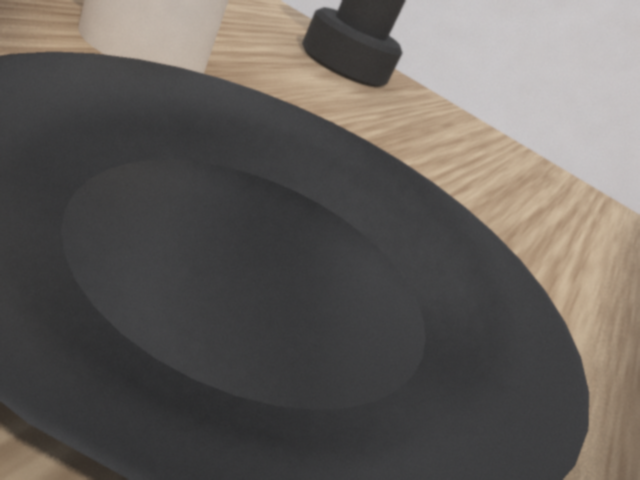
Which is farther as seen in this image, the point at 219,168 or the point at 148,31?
the point at 148,31

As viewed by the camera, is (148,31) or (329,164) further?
(148,31)

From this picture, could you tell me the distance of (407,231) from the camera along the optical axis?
0.875ft

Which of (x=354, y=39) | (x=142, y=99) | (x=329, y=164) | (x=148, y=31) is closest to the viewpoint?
(x=142, y=99)

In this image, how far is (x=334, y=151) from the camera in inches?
11.39

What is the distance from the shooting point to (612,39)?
7.612 feet

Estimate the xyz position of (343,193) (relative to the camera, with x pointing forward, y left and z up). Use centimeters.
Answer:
(27.6, -1.1, 2.1)

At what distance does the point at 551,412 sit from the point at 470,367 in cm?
3.1

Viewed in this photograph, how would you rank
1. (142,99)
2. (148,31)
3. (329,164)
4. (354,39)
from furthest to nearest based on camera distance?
(354,39) → (148,31) → (329,164) → (142,99)

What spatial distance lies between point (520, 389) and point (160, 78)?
19.1 centimetres

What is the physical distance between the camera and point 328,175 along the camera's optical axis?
0.921 ft

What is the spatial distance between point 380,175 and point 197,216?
10.3 cm

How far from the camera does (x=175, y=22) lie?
31.0 centimetres

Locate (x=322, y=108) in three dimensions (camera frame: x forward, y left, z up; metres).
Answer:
(0.396, -0.002, 0.086)

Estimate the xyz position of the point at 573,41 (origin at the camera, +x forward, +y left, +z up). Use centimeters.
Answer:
(234.6, -98.1, 76.8)

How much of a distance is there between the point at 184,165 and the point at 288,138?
5.9cm

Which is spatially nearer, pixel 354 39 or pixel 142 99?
pixel 142 99

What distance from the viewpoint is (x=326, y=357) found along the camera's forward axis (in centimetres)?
18.3

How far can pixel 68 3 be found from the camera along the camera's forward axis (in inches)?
14.08

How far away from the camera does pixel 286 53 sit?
1.548 ft

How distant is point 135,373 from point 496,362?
120 mm

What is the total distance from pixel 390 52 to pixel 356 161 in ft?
0.735

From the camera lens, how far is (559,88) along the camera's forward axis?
7.972 feet
